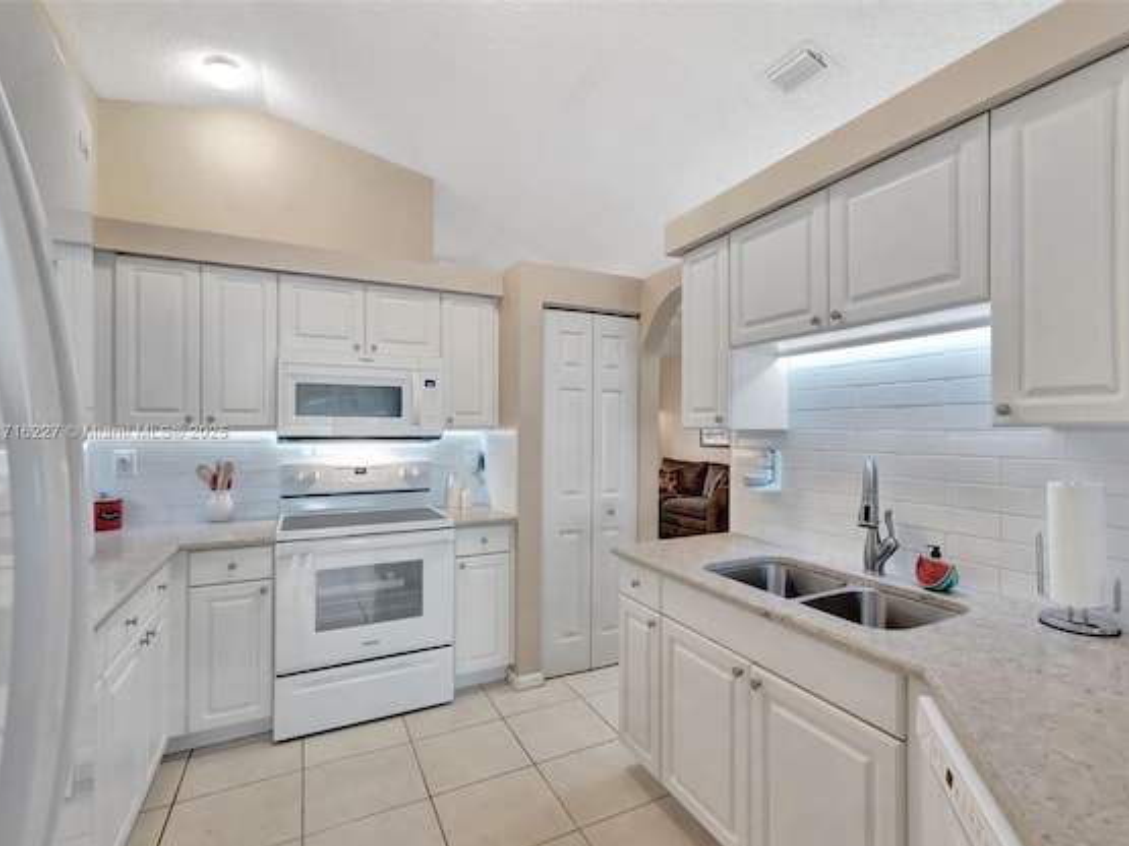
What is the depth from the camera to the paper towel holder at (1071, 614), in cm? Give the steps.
Edges: (1042, 534), (1042, 625)
True size across the view ≈ 23.2 cm
Apparent size = 625 - 534 = 91 px
Focal length ≈ 570 px
Distance = focal length * true size / apparent size = 570 * 23.2 / 91 = 145.3 cm
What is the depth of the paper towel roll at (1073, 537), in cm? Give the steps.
Edges: (1077, 481), (1077, 608)
True size across the view ≈ 30.7 cm
Apparent size = 608 - 481 = 127 px
Distance = focal length * true size / apparent size = 570 * 30.7 / 127 = 137.8 cm
